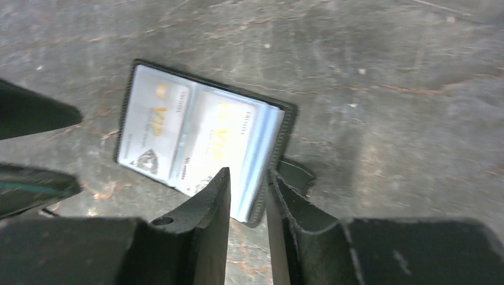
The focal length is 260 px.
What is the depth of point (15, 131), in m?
0.192
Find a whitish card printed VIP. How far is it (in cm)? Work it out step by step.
Pixel: (158, 96)
Edges: (140, 172), (164, 77)
Apparent size = sqrt((164 - 140)^2 + (172 - 77)^2) = 98 px
Real size ≈ 8.9 cm
Depth = focal length * real size / apparent size = 260 * 8.9 / 98 = 23.6 cm
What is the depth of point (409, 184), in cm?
17.2
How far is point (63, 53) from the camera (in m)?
0.275
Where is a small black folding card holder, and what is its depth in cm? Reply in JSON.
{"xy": [298, 176], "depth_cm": 19.7}
